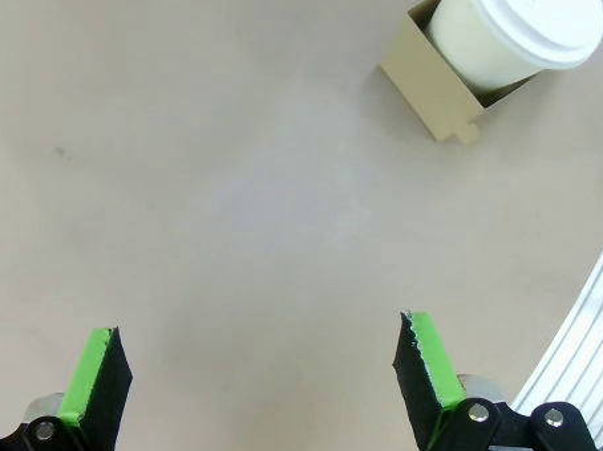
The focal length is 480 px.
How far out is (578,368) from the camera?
1.721 feet

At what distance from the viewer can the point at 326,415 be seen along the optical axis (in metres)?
0.362

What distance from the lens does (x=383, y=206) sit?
376mm

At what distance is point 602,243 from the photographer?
391 millimetres

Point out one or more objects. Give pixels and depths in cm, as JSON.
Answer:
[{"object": "carrier", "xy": [453, 101], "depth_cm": 31.3}]

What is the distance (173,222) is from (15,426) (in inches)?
9.17

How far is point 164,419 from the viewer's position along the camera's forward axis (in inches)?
13.87

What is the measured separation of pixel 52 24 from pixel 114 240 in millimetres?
207

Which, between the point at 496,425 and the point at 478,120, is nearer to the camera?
the point at 496,425

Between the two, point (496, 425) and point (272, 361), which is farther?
point (272, 361)

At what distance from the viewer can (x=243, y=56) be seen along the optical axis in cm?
37.5

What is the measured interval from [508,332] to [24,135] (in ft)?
1.454

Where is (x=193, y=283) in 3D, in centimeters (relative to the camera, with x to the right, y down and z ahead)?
(-8.2, 4.5, 36.1)

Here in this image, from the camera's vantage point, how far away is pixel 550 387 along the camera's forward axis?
51.9 centimetres

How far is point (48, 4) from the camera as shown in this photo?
364 mm

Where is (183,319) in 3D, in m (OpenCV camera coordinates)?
(-0.090, 0.073, 0.359)

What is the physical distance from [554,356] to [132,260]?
19.34 inches
